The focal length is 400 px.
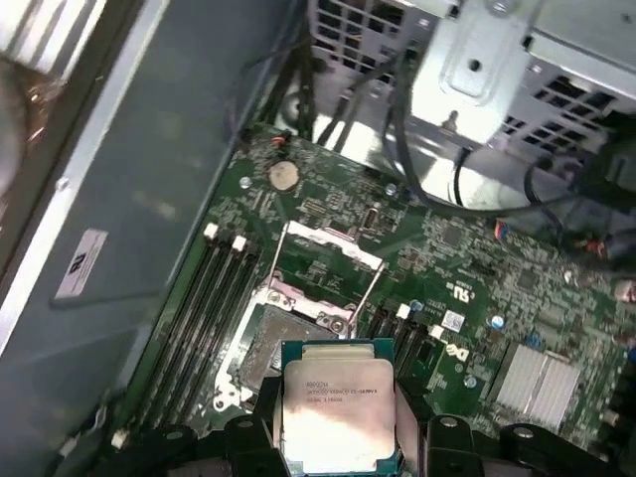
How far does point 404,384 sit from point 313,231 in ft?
0.468

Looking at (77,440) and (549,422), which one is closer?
(77,440)

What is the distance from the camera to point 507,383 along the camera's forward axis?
0.255 meters

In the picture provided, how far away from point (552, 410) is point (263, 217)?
0.752ft

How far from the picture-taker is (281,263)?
0.271 metres

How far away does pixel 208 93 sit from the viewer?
20.7 centimetres

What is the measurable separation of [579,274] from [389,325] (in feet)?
0.445

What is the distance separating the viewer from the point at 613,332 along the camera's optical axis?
0.264 metres

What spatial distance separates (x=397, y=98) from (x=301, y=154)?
0.292 ft

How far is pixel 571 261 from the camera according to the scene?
0.264 meters

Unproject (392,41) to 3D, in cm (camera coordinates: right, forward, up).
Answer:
(4.6, 23.3, 12.0)

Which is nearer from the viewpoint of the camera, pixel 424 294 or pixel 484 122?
pixel 484 122

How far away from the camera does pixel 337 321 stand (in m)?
0.261

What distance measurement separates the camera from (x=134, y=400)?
10.48 inches

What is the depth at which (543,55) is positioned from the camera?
7.69 inches

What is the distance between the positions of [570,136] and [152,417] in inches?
12.98

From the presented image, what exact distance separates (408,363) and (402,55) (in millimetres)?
188

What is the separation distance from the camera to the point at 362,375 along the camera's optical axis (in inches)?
6.06

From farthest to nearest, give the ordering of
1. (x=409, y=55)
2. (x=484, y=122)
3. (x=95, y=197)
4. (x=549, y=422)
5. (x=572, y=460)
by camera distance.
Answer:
(x=549, y=422) > (x=409, y=55) > (x=484, y=122) > (x=95, y=197) > (x=572, y=460)

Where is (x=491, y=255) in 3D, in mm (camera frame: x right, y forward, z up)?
(120, 269, -9)

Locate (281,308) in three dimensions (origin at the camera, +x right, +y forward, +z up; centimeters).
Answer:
(-2.3, 26.6, -4.4)

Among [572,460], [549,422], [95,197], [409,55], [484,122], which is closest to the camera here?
[572,460]
